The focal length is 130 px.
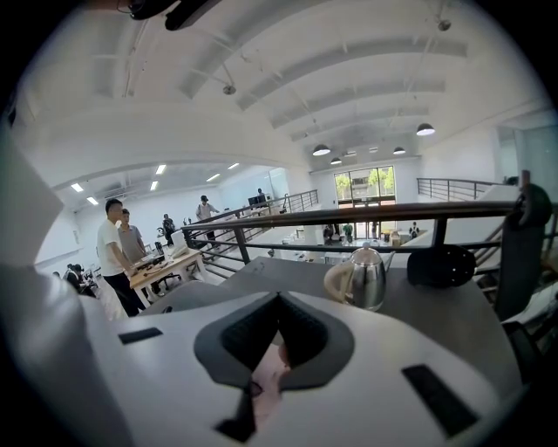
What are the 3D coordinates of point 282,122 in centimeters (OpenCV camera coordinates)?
(5.6, -345.5, 372.7)

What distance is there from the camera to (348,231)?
6857 mm

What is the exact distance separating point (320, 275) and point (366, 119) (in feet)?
18.408

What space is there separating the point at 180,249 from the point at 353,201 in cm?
777.0

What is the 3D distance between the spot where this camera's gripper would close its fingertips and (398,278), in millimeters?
621

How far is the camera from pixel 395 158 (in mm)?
4673

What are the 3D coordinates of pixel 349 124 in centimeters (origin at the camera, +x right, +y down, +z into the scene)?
(247.6, -367.0, 372.6)

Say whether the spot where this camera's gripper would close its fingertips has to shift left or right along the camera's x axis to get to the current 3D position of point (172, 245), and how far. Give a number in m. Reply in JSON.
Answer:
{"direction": "left", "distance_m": 1.814}

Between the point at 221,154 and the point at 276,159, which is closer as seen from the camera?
the point at 221,154

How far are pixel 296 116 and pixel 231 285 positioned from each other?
15.595ft

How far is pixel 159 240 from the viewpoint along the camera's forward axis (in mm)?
4476

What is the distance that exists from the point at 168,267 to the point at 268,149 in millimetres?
4104

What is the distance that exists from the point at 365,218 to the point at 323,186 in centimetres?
698.6

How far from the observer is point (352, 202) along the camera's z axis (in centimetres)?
679.6

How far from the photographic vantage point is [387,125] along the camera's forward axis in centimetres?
360.2

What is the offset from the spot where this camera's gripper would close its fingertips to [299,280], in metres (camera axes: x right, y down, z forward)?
(0.099, 0.209, 0.499)

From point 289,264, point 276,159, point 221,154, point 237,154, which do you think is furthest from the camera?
point 276,159

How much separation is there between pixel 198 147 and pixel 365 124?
18.937 feet

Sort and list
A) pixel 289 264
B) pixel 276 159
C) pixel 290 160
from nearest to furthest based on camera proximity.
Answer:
1. pixel 289 264
2. pixel 276 159
3. pixel 290 160

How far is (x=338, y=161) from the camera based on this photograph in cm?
554.4

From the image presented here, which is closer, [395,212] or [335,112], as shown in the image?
[395,212]

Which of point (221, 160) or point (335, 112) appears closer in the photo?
point (221, 160)

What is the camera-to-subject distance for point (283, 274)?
2.216 feet

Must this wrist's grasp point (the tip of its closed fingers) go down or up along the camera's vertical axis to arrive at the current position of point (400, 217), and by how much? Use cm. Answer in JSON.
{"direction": "up", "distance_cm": 9.4}

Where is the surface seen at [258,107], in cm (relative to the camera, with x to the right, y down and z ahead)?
(-60.2, -326.2, 288.0)

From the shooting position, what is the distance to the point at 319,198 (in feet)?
23.815

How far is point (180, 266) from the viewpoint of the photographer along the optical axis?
111.0 cm
